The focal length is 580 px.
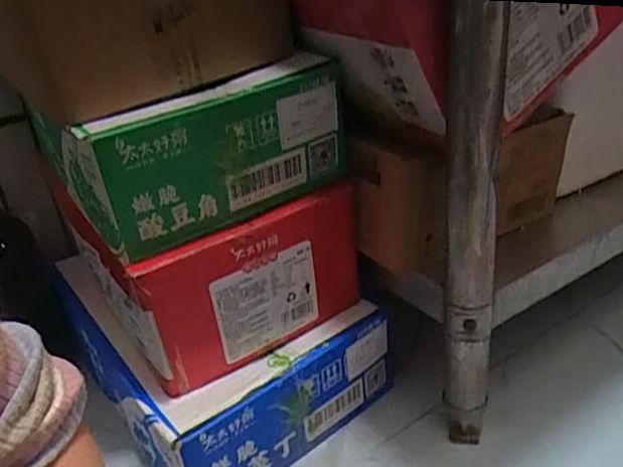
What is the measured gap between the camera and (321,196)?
60.4 cm

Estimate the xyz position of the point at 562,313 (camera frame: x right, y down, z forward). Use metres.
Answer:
(0.347, 0.111, 0.806)

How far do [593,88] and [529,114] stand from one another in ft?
0.394

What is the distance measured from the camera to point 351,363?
26.33 inches

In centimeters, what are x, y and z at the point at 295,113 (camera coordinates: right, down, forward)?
(-1.5, -11.2, 54.0)

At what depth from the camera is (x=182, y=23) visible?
0.513 m

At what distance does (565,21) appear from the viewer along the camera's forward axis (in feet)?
1.914

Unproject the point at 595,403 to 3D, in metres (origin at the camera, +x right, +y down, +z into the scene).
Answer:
(0.344, 0.205, 0.705)

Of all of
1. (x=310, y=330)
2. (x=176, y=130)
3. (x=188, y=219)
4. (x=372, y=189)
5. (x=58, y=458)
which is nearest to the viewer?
(x=58, y=458)

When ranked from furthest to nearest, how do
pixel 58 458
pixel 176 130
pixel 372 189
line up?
pixel 372 189 > pixel 176 130 > pixel 58 458

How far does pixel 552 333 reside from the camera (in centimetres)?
80.0

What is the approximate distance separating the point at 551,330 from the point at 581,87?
1.096 ft

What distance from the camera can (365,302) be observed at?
69.7 cm

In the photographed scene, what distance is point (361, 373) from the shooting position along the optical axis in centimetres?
69.4

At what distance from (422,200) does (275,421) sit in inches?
10.87

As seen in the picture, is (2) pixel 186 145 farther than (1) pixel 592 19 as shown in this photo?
No

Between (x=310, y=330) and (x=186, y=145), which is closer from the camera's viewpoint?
(x=186, y=145)

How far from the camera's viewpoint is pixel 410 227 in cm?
60.9

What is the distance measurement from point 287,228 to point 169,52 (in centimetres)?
19.7

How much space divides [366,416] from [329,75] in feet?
1.330

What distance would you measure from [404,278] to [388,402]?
6.67 inches

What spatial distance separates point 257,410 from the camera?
0.590m
